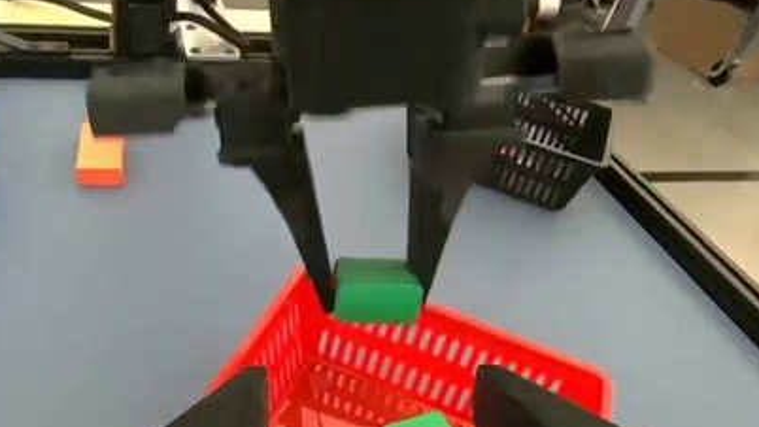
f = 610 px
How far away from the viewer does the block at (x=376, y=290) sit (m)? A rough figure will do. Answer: 0.23 m.
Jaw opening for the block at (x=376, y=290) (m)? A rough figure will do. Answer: 0.03 m.
